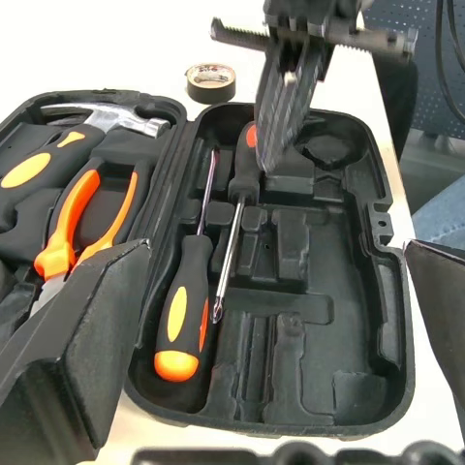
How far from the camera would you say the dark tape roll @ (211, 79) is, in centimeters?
The depth is 37.7 cm.

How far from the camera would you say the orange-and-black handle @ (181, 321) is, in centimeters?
The depth is 19.4 cm.

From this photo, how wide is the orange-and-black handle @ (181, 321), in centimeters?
About 2.3 cm.

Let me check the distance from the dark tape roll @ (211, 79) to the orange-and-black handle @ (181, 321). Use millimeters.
Approximately 267 mm.

